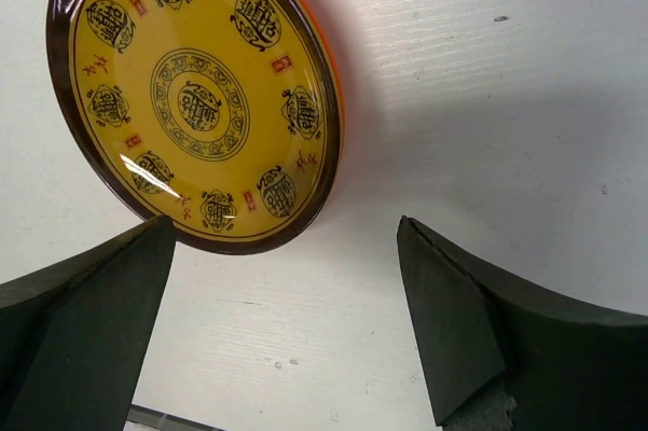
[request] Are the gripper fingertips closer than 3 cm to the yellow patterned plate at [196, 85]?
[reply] nope
